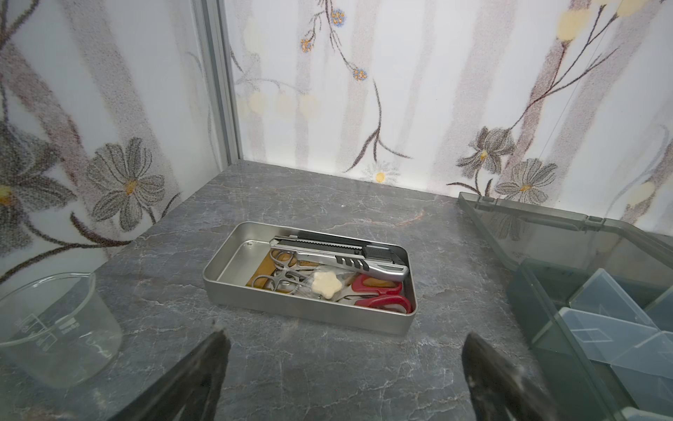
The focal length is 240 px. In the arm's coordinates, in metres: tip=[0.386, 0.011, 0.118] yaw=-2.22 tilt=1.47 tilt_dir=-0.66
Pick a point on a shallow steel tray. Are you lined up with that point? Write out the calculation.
Shallow steel tray: pixel (230, 269)
Spot straight below the gripper: below the picture
Offset right in the picture: about -0.106 m
Offset up in the picture: about 0.120 m
Picture right, in the arm's axes = (cos(yaw), sin(yaw)) = (cos(-2.22), sin(-2.22)) = (-0.605, -0.797)
Picture up, in the arm's axes = (-sin(yaw), cos(yaw)) = (0.797, -0.605)
Move = offset right * picture right + offset up * picture up = -0.106 * (-0.605, -0.797) + 0.120 * (0.797, -0.605) = (0.160, 0.012) m
New position = tip + move = (0.386, 0.011) + (0.160, 0.012) = (0.546, 0.023) m
Length of the move = sqrt(0.160^2 + 0.012^2) = 0.160 m
Lined up (within 0.02 m)? 0.160 >= 0.02, so no
